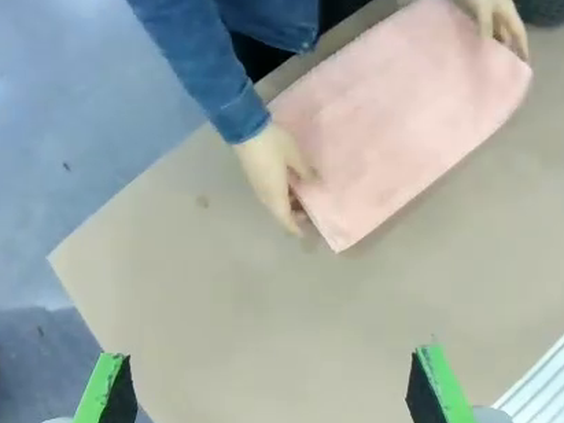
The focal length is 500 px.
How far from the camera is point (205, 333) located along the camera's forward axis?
694 millimetres

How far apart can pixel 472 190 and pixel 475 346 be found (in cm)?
22.9

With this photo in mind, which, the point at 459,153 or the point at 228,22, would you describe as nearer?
the point at 459,153

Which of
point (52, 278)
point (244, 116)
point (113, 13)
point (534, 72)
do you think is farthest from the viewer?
point (113, 13)

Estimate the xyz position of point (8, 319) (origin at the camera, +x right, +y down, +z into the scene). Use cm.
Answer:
(-103.8, 40.5, 166.8)

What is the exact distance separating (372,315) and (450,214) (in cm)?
18.5

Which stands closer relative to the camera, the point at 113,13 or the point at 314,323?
the point at 314,323

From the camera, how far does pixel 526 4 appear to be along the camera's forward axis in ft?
2.34

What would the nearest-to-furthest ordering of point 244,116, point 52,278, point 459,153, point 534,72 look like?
1. point 244,116
2. point 459,153
3. point 534,72
4. point 52,278

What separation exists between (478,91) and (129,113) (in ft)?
4.64

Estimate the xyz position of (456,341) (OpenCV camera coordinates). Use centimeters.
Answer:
(24.5, 18.1, 65.4)

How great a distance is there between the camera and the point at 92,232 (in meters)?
0.75

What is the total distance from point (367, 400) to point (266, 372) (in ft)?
0.48

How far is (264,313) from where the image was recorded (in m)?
0.69

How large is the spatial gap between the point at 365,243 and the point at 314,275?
0.09 metres

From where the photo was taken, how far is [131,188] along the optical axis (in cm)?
76.0

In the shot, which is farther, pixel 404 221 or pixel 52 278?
pixel 52 278

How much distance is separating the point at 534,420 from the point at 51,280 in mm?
1597

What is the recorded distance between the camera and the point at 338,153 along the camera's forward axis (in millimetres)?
702

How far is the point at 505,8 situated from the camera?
2.083 ft

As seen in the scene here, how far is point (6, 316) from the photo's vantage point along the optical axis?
1672mm

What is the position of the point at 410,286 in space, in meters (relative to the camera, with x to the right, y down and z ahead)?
(0.182, 0.105, 0.680)

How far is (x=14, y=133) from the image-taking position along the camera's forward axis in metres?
1.84
